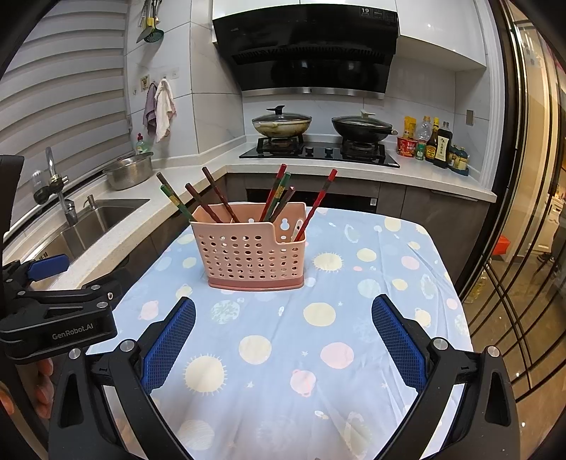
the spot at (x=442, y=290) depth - 0.361 meters
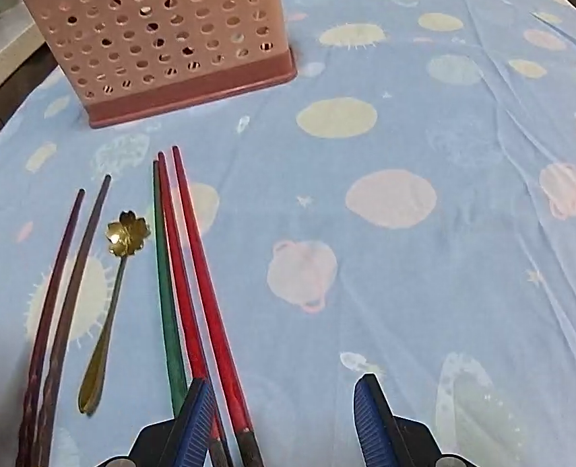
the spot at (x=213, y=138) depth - 0.282 meters
